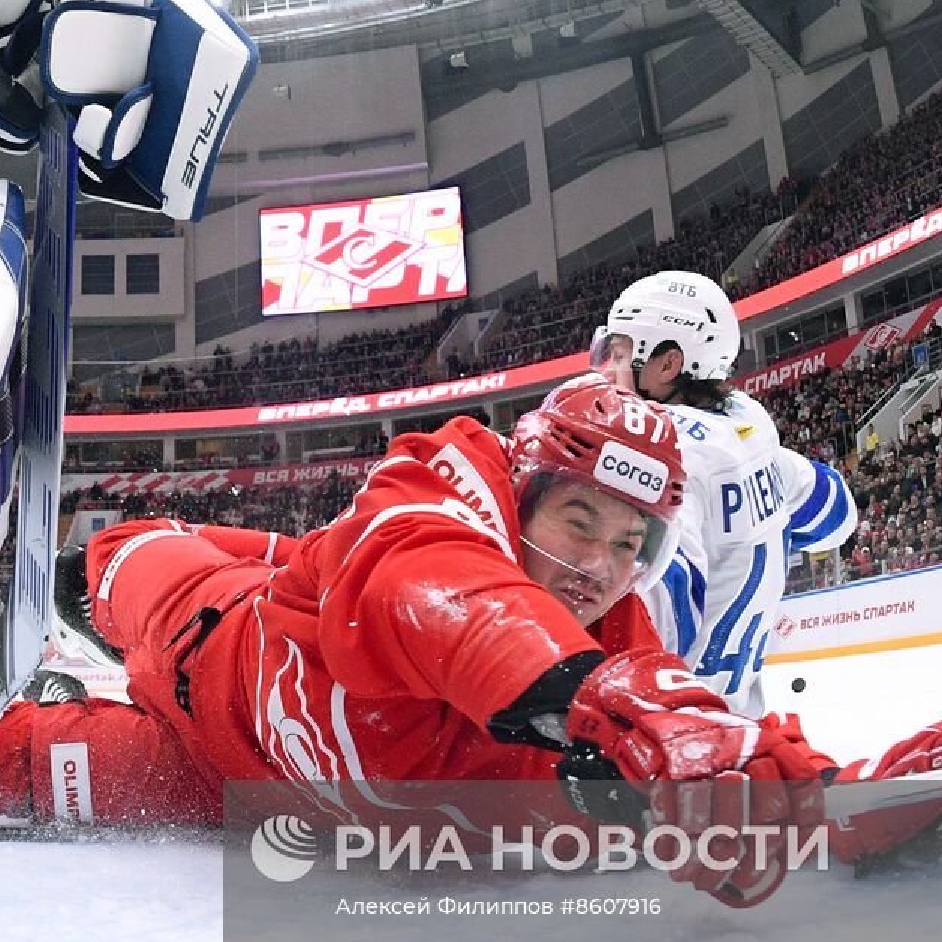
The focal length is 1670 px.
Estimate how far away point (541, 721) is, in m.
1.49
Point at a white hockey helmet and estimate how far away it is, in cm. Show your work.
Pixel: (677, 322)
Opposite edges: (610, 306), (740, 337)
Size in the image = √((740 - 610)² + (337 - 306)²) = 134 px
Real size ≈ 28.5 cm
Distance = focal length × real size / size in the image = 1670 × 28.5 / 134 = 355.2 cm
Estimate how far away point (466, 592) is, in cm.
159.2
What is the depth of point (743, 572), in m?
3.36
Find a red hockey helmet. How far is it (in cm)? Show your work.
Pixel: (607, 456)
Opposite edges: (542, 402), (679, 514)
Size in the image = √((679 - 542)² + (514 - 402)²) = 177 px
Real size ≈ 21.0 cm
Distance = focal length × real size / size in the image = 1670 × 21.0 / 177 = 198.1 cm
